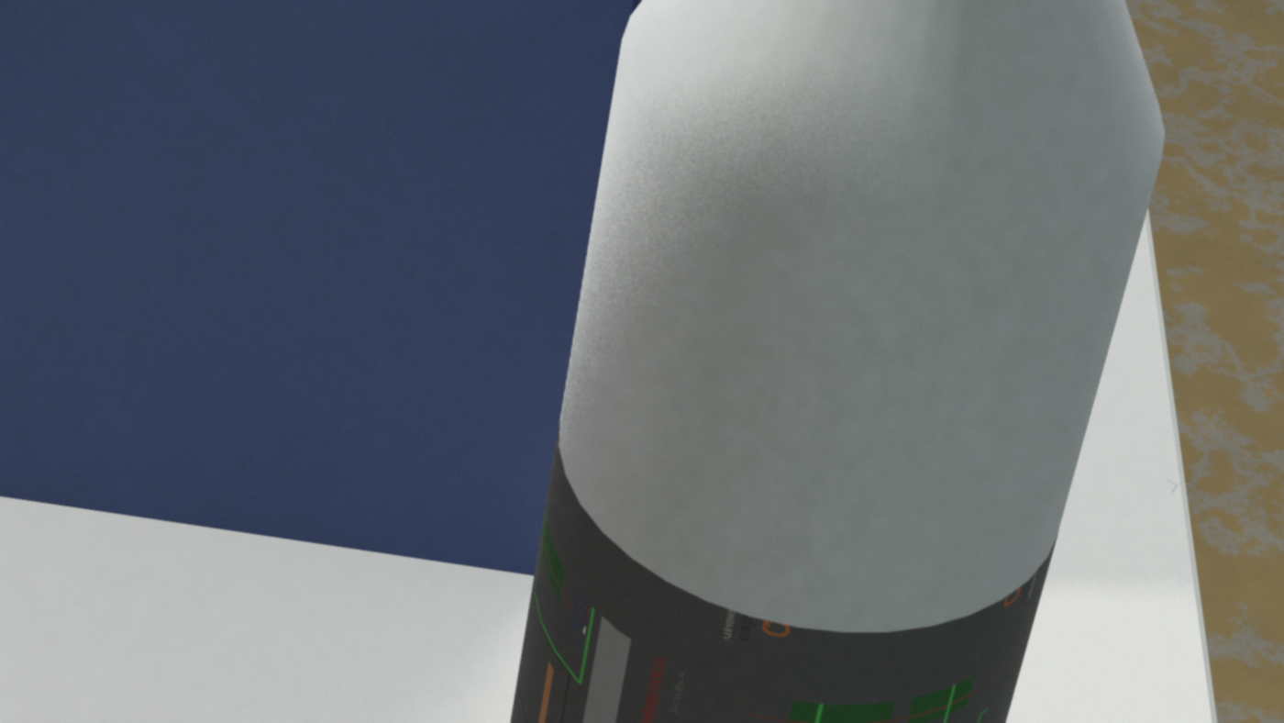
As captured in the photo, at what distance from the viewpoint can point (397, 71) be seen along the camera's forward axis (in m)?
0.738

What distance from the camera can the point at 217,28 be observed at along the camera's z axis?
734 mm

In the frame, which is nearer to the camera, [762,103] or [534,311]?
[762,103]

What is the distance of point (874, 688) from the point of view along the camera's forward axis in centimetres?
58.7

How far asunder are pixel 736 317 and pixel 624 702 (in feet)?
0.281

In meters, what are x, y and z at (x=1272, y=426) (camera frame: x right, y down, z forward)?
(0.415, 0.043, 2.331)

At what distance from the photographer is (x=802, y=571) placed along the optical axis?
1.871 feet

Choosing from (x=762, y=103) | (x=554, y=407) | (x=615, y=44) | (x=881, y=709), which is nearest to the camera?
(x=762, y=103)

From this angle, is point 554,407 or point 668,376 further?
point 554,407

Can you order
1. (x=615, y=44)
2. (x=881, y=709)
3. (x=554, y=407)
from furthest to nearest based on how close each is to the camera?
(x=554, y=407) → (x=615, y=44) → (x=881, y=709)

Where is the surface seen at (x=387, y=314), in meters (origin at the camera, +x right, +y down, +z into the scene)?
(-0.056, -0.010, 0.775)

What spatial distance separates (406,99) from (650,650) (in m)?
0.190

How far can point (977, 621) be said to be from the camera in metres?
0.588

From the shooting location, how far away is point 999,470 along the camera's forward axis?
566mm

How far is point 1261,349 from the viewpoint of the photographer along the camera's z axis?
239.9 cm

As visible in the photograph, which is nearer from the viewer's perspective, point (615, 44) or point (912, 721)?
point (912, 721)

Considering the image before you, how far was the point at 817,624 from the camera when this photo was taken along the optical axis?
0.577 metres

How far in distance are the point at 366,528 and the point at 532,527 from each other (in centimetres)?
3.8

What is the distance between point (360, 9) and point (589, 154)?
5.8 centimetres

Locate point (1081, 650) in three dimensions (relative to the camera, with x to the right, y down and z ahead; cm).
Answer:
(10.2, 6.7, 82.4)

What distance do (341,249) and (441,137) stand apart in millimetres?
37

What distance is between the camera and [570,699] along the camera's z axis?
2.010ft

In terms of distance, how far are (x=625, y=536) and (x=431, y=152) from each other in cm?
18.5
